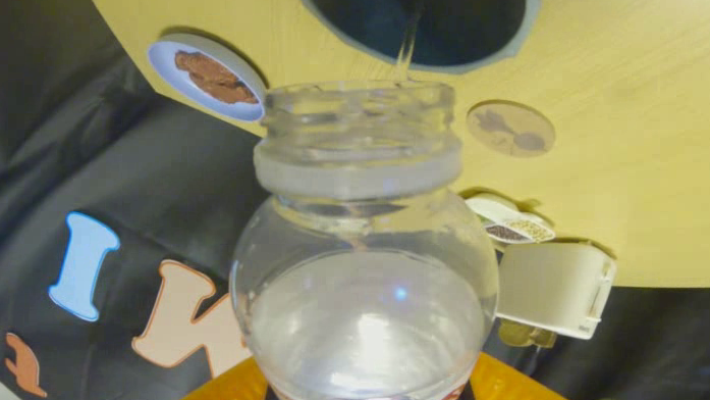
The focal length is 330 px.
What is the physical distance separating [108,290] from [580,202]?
88.1cm

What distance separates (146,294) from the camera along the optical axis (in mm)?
577

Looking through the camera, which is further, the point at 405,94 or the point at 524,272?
the point at 524,272

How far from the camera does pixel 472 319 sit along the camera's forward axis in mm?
72

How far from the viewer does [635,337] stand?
0.525m

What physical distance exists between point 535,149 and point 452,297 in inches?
11.92

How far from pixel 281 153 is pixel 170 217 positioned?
637mm

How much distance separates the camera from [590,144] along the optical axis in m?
0.254

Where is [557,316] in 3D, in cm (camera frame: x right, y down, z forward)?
(27.5, 18.0, 36.8)

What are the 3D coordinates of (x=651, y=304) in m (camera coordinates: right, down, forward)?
(0.720, 0.282, 0.530)

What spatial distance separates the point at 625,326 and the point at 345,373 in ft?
2.908

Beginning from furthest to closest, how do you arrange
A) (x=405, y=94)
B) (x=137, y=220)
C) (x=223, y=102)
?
(x=137, y=220) > (x=223, y=102) > (x=405, y=94)

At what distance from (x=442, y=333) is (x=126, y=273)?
0.723 meters

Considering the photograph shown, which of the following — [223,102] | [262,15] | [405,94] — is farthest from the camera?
[223,102]

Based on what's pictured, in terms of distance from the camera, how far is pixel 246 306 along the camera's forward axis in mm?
75

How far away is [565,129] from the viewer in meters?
0.254

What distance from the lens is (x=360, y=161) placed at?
65 millimetres

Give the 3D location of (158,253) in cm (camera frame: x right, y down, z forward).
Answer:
(-40.1, 11.8, 58.6)

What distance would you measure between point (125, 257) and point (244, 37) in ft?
1.807

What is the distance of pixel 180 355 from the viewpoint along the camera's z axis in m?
0.582

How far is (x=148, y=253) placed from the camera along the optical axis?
0.582 meters

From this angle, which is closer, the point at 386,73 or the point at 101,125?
the point at 386,73

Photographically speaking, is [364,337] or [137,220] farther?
[137,220]
